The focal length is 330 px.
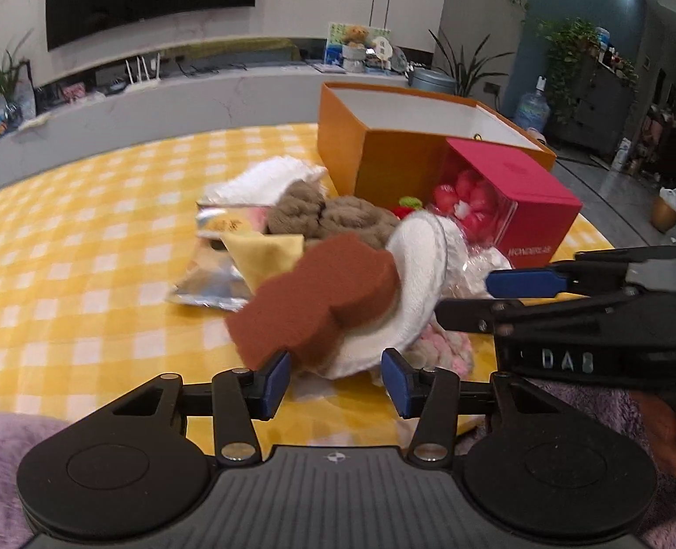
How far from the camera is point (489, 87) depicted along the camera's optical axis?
200.5 centimetres

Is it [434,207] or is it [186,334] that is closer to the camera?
[186,334]

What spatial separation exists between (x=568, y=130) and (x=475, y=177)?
109.40 inches

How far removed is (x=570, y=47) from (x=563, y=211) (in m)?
2.685

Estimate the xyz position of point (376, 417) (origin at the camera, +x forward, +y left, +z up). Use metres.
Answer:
(0.214, -0.027, -0.100)

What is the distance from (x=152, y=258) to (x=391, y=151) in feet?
0.874

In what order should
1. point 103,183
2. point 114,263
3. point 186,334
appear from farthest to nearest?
point 103,183 → point 114,263 → point 186,334

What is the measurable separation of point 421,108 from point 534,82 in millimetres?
2479

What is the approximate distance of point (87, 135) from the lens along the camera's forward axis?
1230mm

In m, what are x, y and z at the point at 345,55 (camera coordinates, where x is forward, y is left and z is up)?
(1.543, -0.043, 1.229)

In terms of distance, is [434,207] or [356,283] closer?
[356,283]

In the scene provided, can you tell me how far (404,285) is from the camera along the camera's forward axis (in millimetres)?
205

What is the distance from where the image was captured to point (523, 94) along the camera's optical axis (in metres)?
2.036

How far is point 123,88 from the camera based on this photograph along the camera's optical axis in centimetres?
122.8

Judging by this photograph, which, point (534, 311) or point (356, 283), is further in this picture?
point (356, 283)

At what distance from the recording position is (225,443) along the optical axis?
63 millimetres

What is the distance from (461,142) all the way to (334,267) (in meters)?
0.202

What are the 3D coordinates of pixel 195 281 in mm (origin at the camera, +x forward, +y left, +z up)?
(249, 115, -6)

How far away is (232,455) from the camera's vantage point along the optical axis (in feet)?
0.195

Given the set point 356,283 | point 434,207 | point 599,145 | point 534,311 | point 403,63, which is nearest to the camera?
point 534,311

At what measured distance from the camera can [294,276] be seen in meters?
0.227

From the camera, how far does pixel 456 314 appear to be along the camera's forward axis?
0.159 meters

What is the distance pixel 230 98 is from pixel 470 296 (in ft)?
5.320
